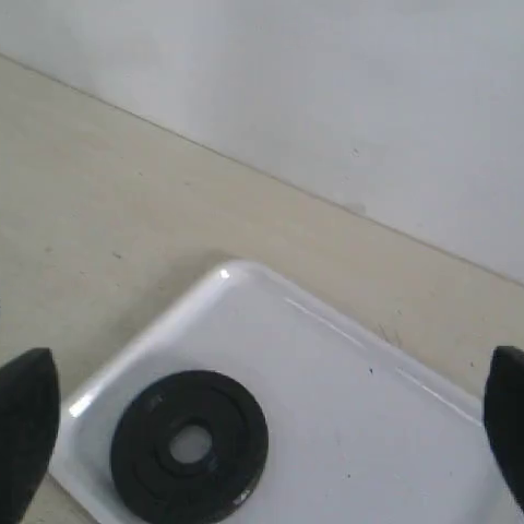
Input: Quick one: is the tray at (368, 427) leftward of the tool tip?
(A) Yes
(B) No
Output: B
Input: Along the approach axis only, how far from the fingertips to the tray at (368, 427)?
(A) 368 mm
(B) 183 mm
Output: B
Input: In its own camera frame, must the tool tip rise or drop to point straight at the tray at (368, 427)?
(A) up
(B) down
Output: B
